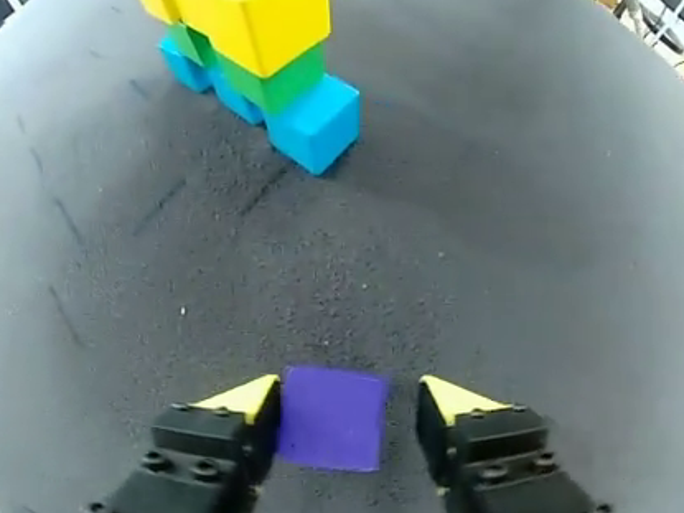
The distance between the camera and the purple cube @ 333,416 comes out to 3.8 in.
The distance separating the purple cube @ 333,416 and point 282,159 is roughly 4.5 in.
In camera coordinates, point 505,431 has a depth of 2.7 in.
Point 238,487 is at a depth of 2.5 in.
